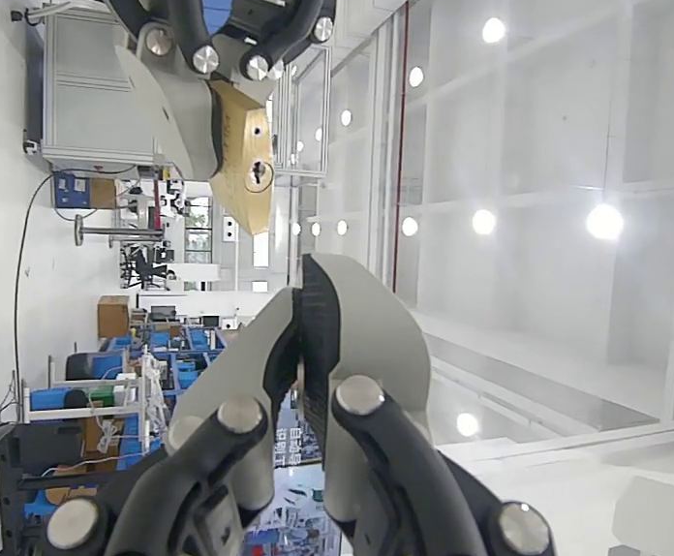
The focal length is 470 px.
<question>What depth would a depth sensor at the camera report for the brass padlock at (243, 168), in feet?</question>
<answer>0.5</answer>
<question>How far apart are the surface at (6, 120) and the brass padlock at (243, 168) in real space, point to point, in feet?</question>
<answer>9.7</answer>
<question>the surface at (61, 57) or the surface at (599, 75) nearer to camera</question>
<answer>surface at (61, 57)</answer>
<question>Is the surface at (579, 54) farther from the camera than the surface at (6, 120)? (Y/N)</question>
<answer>Y.</answer>
